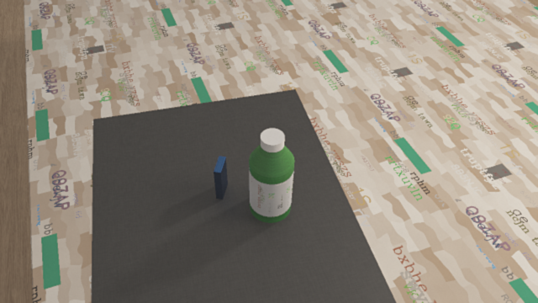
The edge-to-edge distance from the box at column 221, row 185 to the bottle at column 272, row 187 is 40 millimeters.
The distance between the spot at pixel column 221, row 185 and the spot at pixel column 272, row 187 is 94 millimeters.
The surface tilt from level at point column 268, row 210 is 90 degrees.
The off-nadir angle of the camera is 44 degrees.
